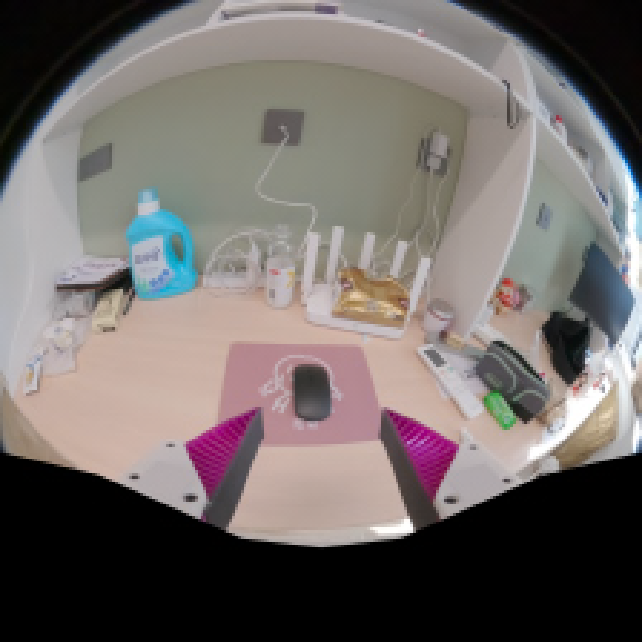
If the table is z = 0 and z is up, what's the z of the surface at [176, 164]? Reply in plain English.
Relative to the table, the height of the surface at [176, 164] is 32.3 cm.
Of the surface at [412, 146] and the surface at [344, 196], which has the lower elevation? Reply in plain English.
Of the surface at [412, 146] and the surface at [344, 196], the surface at [344, 196] is lower.
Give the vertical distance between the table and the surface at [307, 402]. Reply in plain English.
Measured up from the table, the surface at [307, 402] is at 2.8 cm.
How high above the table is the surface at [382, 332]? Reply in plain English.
The surface at [382, 332] is 1.8 cm above the table.
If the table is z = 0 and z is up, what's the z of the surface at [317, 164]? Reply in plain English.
Measured up from the table, the surface at [317, 164] is at 31.9 cm.
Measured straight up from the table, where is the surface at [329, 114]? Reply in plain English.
Relative to the table, the height of the surface at [329, 114] is 45.4 cm.
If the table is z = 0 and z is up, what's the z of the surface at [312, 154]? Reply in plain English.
The surface at [312, 154] is 34.3 cm above the table.
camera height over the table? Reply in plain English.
The camera is 34.5 cm above the table.
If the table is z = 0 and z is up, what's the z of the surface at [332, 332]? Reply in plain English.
Relative to the table, the height of the surface at [332, 332] is 0.0 cm.
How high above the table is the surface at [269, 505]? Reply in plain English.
The surface at [269, 505] is 0.0 cm above the table.
